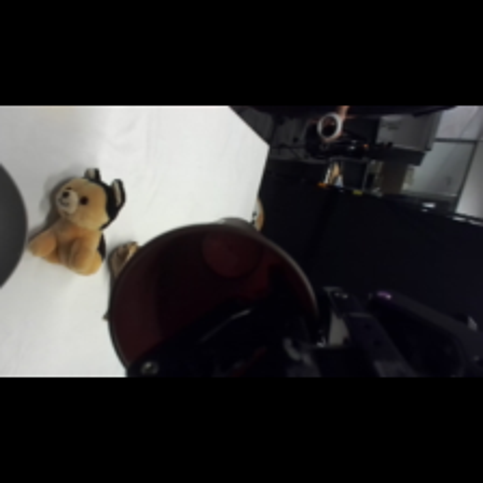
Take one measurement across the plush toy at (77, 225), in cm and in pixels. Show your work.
Physical size ~ 11.4 cm
Edges: (59, 264), (100, 179)
Size in the image = sqrt((100 - 59)**2 + (264 - 179)**2) = 94 px
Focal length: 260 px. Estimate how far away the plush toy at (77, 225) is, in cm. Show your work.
Depth = focal length * physical size / size in the image = 260 * 11.4 / 94 = 31.5 cm
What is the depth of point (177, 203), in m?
0.521
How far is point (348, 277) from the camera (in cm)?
207.7
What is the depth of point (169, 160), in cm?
47.4
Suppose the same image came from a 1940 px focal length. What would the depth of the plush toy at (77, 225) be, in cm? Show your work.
Depth = focal length * physical size / size in the image = 1940 * 11.4 / 94 = 235.3 cm
